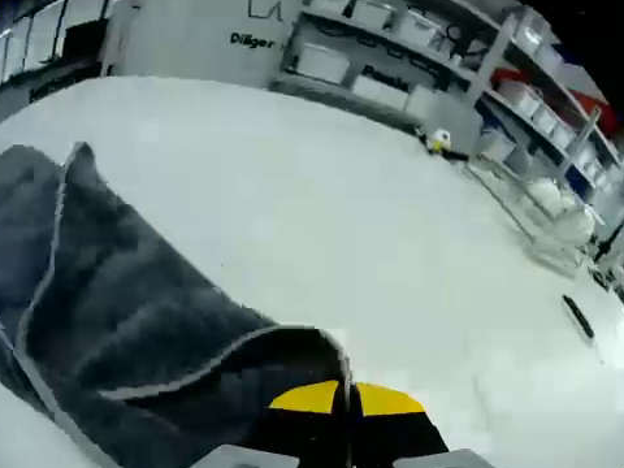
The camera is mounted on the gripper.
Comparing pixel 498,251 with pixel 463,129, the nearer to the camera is pixel 498,251.
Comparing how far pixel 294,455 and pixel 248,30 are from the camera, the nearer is pixel 294,455.
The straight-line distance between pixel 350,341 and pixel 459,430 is 12.0 centimetres.
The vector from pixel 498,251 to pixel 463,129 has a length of 169.5 centimetres.
